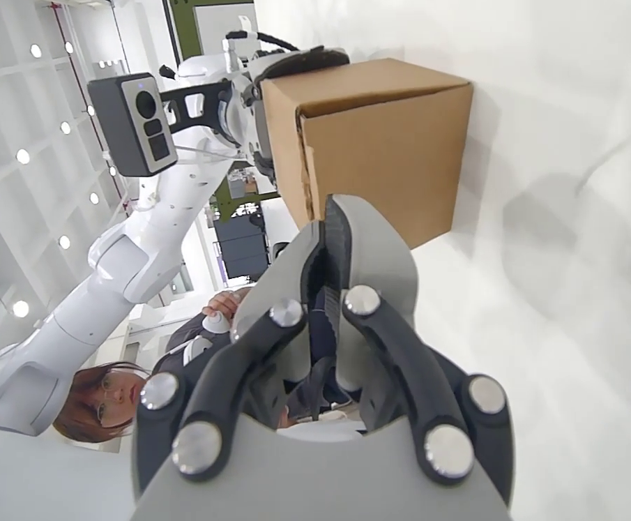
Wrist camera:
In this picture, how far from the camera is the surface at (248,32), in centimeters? 27.8
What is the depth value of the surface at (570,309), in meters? 0.118
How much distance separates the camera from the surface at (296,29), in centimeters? 35.0
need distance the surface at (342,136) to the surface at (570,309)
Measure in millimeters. 111
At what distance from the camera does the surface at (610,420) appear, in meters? 0.114
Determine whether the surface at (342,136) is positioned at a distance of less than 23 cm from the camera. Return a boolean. True
